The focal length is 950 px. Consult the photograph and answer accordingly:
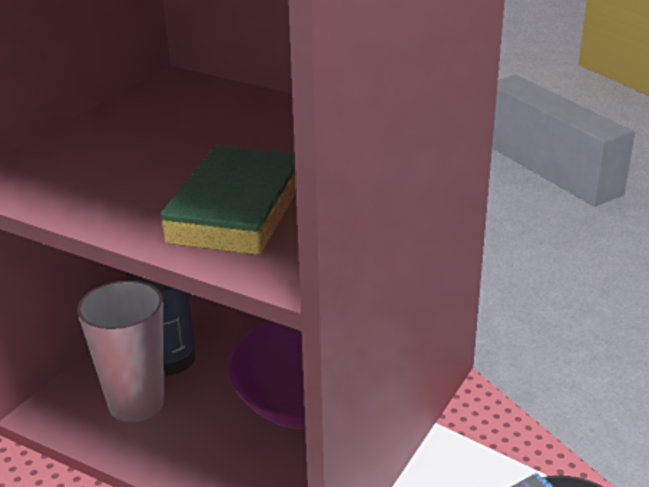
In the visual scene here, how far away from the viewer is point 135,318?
873mm

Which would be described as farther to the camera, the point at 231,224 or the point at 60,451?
the point at 60,451

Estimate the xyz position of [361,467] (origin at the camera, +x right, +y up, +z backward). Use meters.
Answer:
(0.029, -0.173, -0.730)

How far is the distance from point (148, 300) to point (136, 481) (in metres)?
0.16

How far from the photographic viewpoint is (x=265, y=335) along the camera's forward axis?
91.3 centimetres

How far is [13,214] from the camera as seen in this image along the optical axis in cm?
71.2

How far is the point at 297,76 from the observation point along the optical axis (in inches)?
20.17

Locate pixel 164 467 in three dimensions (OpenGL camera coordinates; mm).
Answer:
(-137, -192, -819)

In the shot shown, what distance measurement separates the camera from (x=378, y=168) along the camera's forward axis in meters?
0.61

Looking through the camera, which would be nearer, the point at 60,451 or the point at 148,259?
the point at 148,259

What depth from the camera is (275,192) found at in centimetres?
68.1

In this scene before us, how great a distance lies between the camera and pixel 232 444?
840 mm

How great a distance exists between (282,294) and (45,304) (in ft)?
1.16

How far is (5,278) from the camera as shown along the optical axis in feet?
2.73

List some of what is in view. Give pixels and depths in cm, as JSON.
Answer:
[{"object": "cup", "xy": [126, 347], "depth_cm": 81.2}, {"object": "sponge", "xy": [231, 201], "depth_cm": 67.1}]

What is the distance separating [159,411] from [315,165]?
423 mm

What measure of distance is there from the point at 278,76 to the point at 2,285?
12.22 inches

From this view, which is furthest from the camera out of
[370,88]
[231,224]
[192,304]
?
[192,304]
